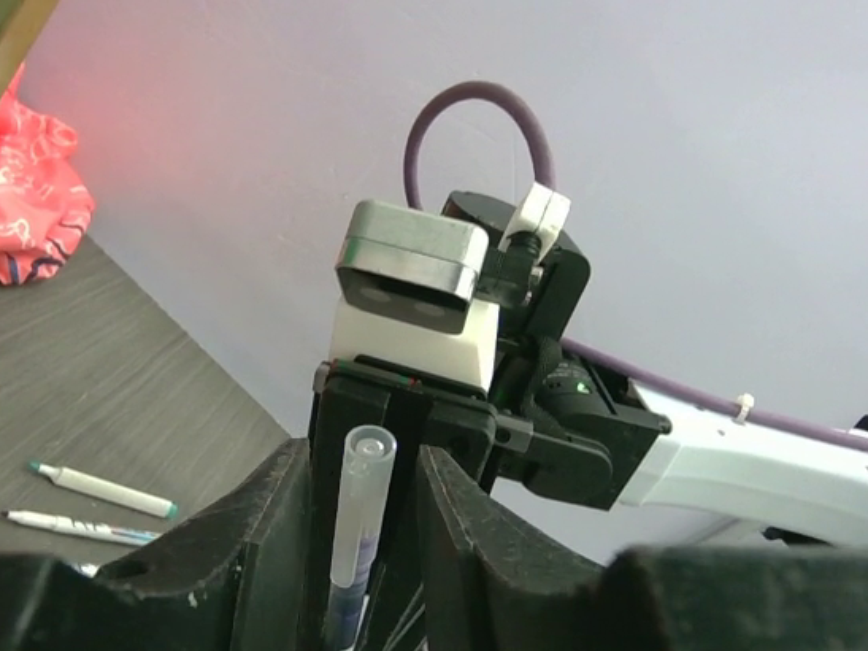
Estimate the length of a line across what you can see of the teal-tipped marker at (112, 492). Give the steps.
Real span ≈ 11.0 cm
Edges: (29, 466), (176, 513)
Span in pixels = √((176 − 29)² + (513 − 466)²) = 154 px
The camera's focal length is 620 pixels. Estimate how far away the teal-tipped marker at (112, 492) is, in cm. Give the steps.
Distance = focal length × real span ÷ span in pixels = 620 × 11.0 ÷ 154 = 44.3 cm
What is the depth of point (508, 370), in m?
0.302
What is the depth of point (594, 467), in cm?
29.7
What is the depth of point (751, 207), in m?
0.585
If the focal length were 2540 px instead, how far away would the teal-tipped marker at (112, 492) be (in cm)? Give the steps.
Distance = focal length × real span ÷ span in pixels = 2540 × 11.0 ÷ 154 = 181.4 cm
